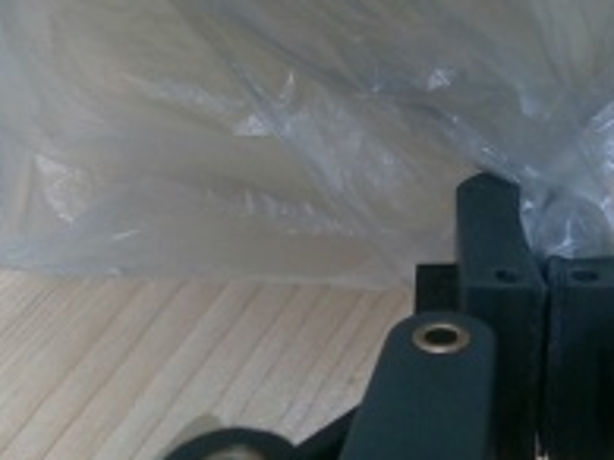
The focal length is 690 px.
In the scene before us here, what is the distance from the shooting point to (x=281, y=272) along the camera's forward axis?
0.596ft

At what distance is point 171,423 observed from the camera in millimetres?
176

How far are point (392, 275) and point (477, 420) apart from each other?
0.108 metres

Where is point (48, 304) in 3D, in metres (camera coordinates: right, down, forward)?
(-0.068, 0.020, 0.203)

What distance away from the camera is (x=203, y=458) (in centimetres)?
6.2

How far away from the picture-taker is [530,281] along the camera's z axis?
3.05 inches

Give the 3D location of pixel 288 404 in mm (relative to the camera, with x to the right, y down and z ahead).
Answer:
(-4, 41, 169)

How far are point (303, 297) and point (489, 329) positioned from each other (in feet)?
0.361

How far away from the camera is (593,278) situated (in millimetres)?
78

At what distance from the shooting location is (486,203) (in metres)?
0.097

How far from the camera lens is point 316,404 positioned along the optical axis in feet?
0.546

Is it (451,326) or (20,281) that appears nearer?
(451,326)

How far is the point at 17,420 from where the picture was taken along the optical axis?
18.9 centimetres

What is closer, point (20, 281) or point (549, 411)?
point (549, 411)

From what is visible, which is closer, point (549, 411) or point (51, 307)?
point (549, 411)

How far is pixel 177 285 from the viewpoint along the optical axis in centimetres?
19.4

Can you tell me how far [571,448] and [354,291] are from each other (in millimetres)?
101

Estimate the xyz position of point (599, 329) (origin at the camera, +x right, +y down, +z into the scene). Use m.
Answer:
(0.034, 0.012, 0.076)

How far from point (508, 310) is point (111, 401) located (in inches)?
5.16

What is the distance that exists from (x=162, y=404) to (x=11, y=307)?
0.186 ft

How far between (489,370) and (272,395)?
111mm
